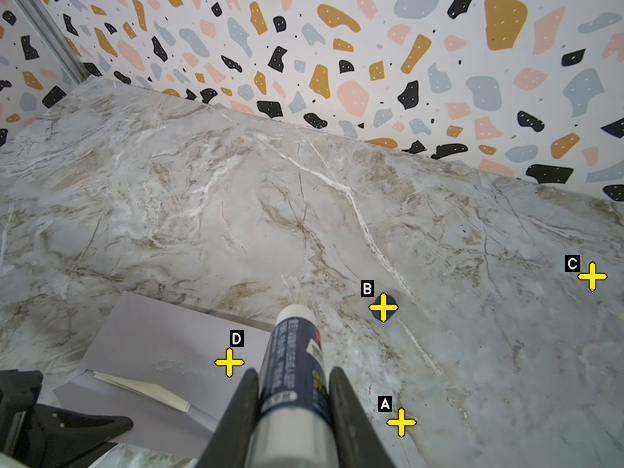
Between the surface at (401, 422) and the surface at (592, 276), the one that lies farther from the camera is the surface at (592, 276).
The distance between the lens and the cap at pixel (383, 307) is 0.320 m.
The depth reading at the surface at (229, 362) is 0.308 m.
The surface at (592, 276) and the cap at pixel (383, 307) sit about 0.284 m from each other.
